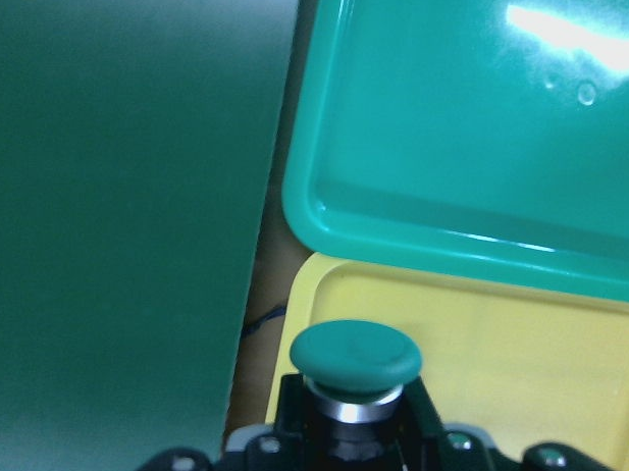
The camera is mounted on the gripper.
Point (403, 380) sits 14 centimeters from the camera.
Between point (401, 418) and point (547, 427), the one that comes first in depth is point (401, 418).
The picture puts point (309, 285) at a depth of 27 centimeters.
